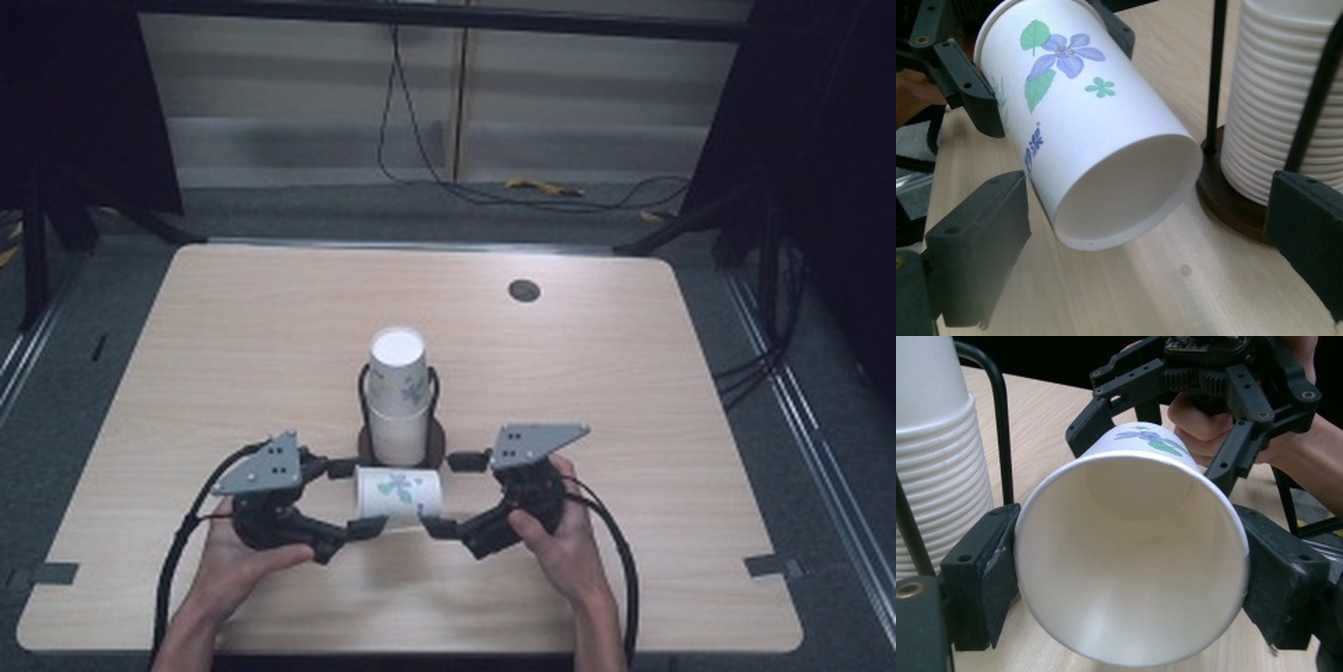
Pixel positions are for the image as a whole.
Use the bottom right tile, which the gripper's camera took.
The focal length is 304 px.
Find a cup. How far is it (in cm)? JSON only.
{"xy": [1129, 567], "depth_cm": 11.8}
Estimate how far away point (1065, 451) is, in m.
0.345
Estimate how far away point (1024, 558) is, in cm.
8.7
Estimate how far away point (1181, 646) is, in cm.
8.5
